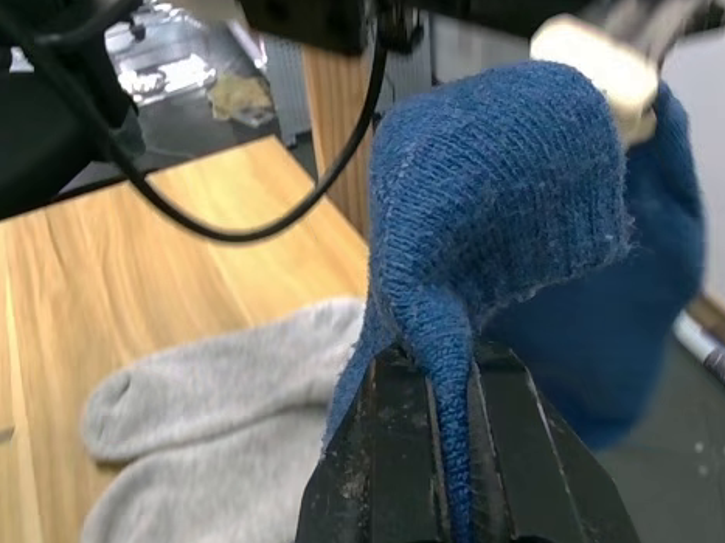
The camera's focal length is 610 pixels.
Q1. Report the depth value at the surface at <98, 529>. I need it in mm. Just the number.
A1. 284

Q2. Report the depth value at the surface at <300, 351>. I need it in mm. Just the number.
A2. 366

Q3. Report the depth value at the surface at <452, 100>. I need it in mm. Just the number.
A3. 95

